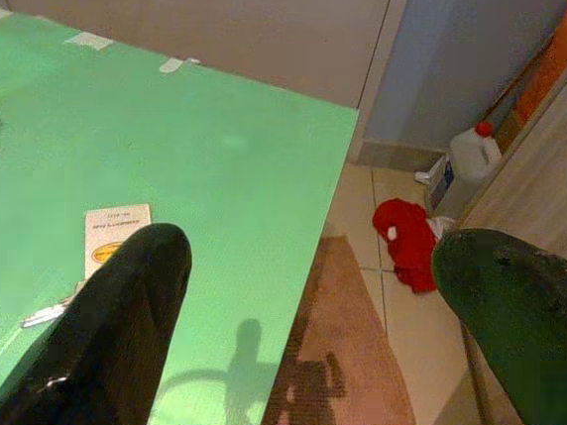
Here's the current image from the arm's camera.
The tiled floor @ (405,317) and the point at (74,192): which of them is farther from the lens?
tiled floor @ (405,317)
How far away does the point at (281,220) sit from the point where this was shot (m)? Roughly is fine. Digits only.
0.35
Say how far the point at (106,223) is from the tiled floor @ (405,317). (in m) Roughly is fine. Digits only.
0.73
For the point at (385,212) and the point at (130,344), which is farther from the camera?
point at (385,212)
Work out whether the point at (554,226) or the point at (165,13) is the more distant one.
point at (165,13)
